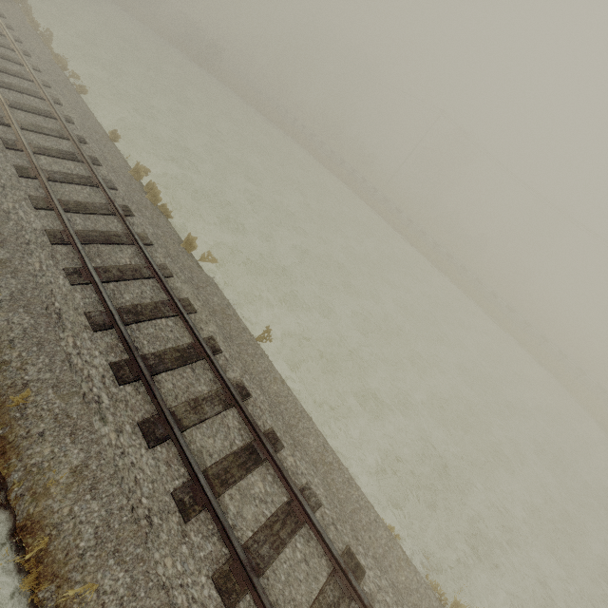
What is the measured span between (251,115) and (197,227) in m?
27.7

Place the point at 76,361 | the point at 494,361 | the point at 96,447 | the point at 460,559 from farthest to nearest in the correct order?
1. the point at 494,361
2. the point at 460,559
3. the point at 76,361
4. the point at 96,447

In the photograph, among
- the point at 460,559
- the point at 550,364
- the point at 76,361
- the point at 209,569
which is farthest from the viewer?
the point at 550,364

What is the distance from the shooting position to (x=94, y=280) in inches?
287

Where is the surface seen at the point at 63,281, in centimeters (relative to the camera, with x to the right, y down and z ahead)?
(-552, -51, 696)

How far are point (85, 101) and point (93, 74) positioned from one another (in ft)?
17.3

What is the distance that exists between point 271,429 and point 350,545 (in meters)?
2.81

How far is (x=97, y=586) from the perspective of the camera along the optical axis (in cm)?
424

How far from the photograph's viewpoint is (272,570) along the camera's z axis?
17.4 ft

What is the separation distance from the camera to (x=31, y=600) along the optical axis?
167 inches

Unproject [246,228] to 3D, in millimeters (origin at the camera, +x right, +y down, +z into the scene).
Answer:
(-3063, -4025, 16203)

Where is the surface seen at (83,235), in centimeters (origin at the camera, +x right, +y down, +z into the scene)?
(-592, -185, 815)

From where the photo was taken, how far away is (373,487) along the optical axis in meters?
9.08

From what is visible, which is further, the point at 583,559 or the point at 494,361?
the point at 494,361

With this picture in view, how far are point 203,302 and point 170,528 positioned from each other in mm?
5573

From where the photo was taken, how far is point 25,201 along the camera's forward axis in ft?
26.1

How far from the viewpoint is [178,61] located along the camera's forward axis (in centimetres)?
3378

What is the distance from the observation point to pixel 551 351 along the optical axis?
30.3 m

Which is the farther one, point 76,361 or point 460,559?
point 460,559

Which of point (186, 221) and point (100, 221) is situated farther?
point (186, 221)

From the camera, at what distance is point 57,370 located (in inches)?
228
